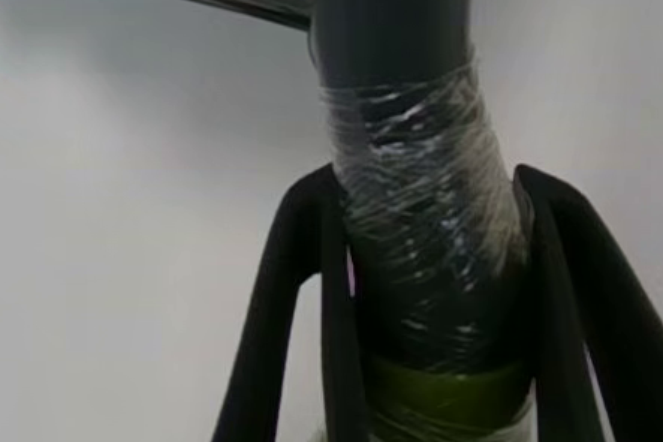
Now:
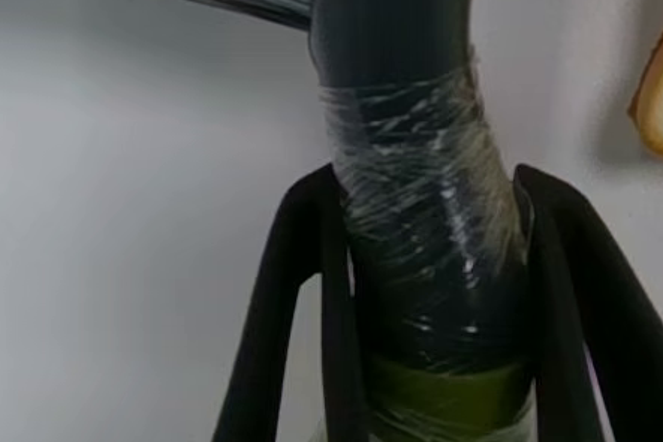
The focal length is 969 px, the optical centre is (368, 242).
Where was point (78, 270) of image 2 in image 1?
hidden
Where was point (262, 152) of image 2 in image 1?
[563, 143]
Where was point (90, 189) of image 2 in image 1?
hidden
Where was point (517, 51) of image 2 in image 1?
out of view
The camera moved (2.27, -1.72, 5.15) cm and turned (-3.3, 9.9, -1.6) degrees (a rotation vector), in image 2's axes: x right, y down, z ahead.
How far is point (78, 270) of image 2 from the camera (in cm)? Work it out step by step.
Same point in image 1: hidden, so can't triangulate
Depth by eye ≈ 16.7 cm
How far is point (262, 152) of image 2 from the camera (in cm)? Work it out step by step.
Same point in image 1: (563, 143)
Lens distortion: small
With the camera's turn undone = (563, 143) rotated by (3.3, -9.9, 1.6) degrees = (397, 92)
Disparity in x = 397 - 262 = 135 px
Pixels from centre = 397 - 368 = 29 px
Depth = (focal length * move right - pixels from centre * move ahead) / disparity = (969 * 2.27 - 29 * 5.15) / 135 = (2199.63 - 149.35) / 135 = 2050.28 / 135 = 15.2 cm
